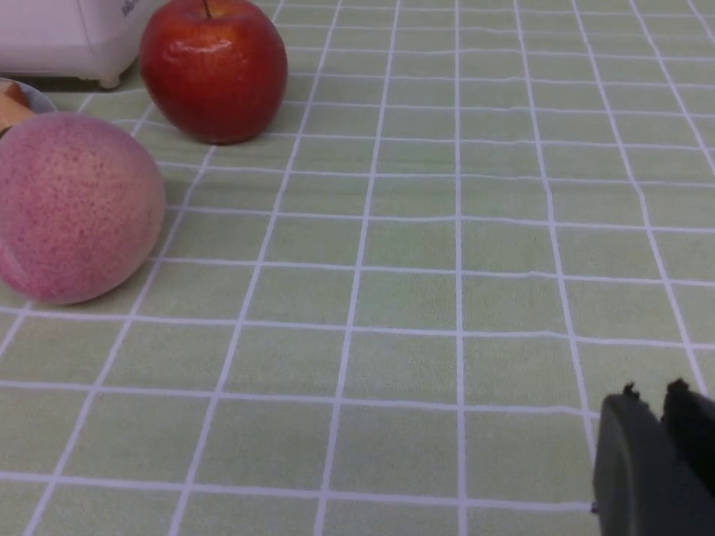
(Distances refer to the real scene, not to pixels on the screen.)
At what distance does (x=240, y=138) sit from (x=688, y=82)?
298 millimetres

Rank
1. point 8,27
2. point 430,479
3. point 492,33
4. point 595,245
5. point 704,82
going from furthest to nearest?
point 492,33 → point 704,82 → point 8,27 → point 595,245 → point 430,479

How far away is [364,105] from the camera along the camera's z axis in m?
0.439

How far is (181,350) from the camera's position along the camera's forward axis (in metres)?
0.287

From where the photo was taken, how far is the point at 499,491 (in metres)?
0.232

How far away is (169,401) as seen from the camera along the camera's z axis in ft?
0.877

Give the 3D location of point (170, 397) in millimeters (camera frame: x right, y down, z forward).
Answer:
(-73, 51, 269)

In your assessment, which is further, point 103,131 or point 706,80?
point 706,80

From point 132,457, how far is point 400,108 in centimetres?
27.5

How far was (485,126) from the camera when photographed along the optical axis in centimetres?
41.5

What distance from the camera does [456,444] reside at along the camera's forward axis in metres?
0.247

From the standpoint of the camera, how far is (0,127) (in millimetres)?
349

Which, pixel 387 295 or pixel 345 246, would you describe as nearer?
pixel 387 295

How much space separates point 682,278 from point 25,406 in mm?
287

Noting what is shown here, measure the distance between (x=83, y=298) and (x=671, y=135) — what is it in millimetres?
336

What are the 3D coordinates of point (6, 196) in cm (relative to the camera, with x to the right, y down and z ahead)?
(-13.4, -2.7, 26.7)

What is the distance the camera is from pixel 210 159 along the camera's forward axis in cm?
39.4

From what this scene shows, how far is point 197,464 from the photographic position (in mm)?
246

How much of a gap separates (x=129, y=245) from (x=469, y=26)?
0.345 meters

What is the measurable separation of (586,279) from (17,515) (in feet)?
0.811

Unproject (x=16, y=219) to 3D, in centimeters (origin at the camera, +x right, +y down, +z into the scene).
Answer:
(-13.0, -1.9, 26.7)

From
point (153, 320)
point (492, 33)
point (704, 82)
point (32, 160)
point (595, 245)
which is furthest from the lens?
point (492, 33)

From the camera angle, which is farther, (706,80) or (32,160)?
(706,80)
